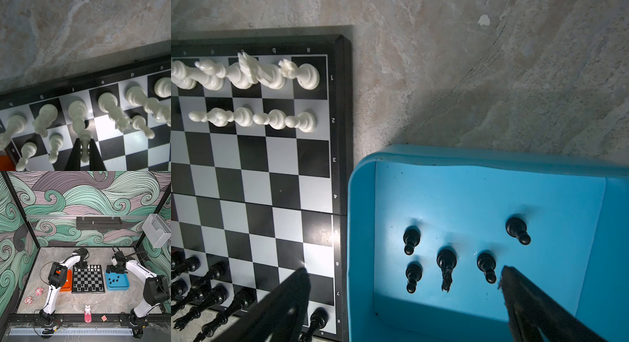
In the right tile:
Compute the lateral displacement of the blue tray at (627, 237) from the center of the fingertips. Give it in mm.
Looks like 149 millimeters right.

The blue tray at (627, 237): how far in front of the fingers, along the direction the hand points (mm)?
32 millimeters or so.

